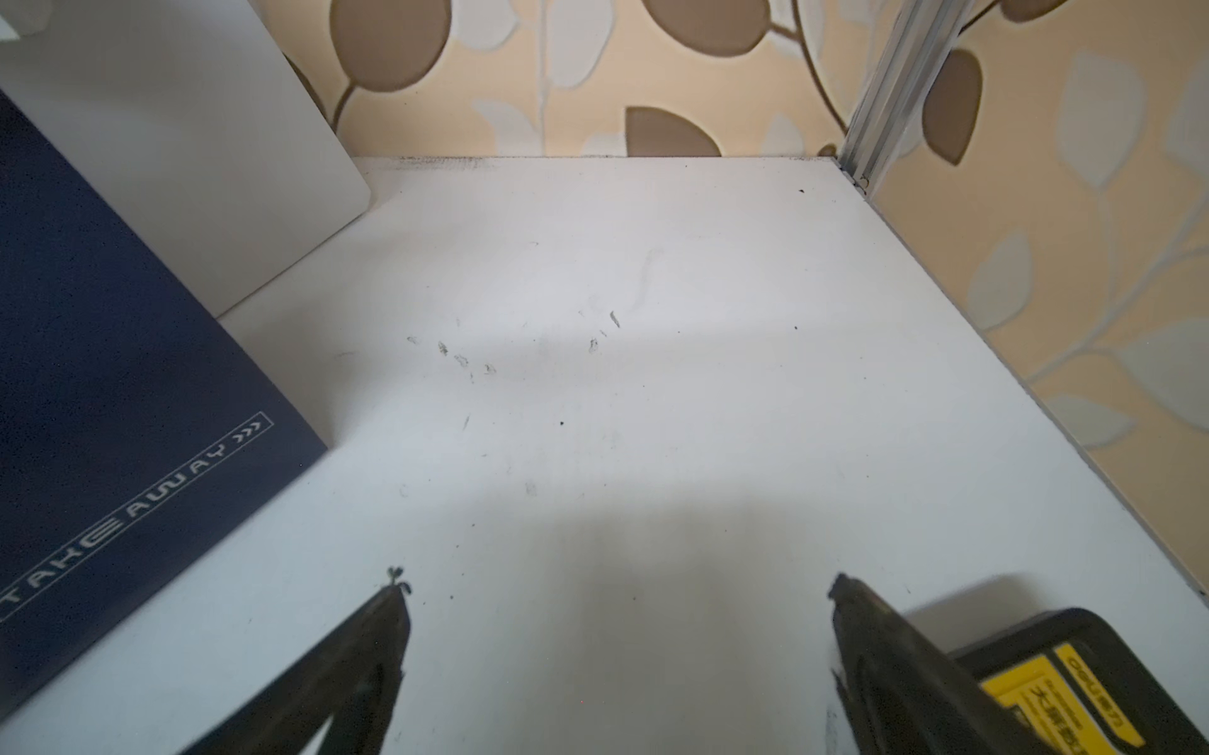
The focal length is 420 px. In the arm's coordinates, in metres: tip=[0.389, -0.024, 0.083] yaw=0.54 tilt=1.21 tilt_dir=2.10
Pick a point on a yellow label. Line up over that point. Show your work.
Yellow label: at (1064, 651)
Going straight down, the gripper lands at: (607, 675)
Offset right in the picture ≈ 0.145 m
Offset up in the picture ≈ 0.005 m
Picture right, in the arm's axes = (cos(yaw), sin(yaw)) = (cos(0.54), sin(0.54)) = (0.858, 0.514)
Picture up, in the arm's axes = (-sin(yaw), cos(yaw)) = (-0.514, 0.858)
Move = offset right * picture right + offset up * picture up = 0.145 * (0.858, 0.514) + 0.005 * (-0.514, 0.858) = (0.122, 0.079) m
Target = tip + move = (0.389, -0.024) + (0.122, 0.079) = (0.511, 0.055) m
Length of the move = sqrt(0.122^2 + 0.079^2) = 0.145 m
Lined up to begin with (within 0.02 m)? 0.145 >= 0.02, so no
